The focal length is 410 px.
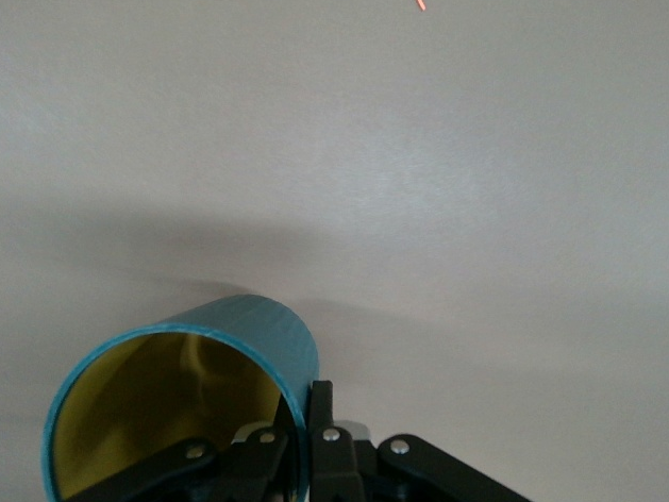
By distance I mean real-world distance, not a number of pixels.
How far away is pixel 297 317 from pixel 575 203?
0.629 ft

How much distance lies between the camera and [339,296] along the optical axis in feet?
0.84

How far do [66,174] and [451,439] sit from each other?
291 mm

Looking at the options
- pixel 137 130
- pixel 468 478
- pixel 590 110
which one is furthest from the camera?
pixel 590 110

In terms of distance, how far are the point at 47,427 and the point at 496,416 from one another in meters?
0.25

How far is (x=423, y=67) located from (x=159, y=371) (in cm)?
22.2

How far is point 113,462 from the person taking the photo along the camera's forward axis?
152 millimetres

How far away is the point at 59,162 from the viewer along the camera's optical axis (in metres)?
0.23

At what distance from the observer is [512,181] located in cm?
25.8

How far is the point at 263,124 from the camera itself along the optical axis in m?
0.24

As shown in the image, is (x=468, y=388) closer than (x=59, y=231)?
No

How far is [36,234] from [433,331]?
246 mm

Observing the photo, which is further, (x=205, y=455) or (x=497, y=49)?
(x=497, y=49)

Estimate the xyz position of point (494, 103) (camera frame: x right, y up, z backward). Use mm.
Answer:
(98, 90, -251)

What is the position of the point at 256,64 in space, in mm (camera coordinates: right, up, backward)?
(-45, 108, -238)

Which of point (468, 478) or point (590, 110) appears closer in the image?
point (468, 478)

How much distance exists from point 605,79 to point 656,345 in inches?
7.11

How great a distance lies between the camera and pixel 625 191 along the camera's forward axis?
264 mm

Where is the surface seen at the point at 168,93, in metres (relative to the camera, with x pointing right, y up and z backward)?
(-0.095, 0.091, -0.236)

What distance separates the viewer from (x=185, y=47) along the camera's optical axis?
0.23m

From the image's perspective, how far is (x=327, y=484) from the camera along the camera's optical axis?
8.9cm

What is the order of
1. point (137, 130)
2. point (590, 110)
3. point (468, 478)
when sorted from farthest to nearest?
point (590, 110) → point (137, 130) → point (468, 478)

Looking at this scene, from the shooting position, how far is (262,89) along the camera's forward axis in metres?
0.24
